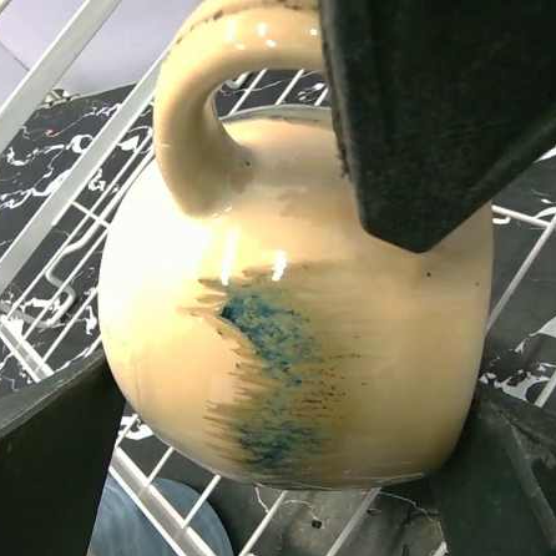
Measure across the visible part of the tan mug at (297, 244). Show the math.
Physical size ≈ 7.9 cm
Endpoints: (116, 215), (490, 275)
Apparent size = √((490 − 116)² + (275 − 215)²) = 379 px
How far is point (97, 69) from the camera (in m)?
0.513
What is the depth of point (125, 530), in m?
0.176
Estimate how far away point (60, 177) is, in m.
0.428
